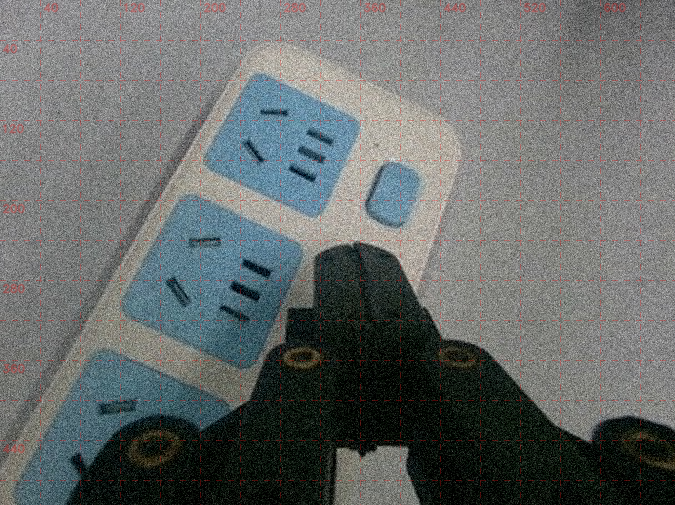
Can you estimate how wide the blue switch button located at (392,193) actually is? 12mm
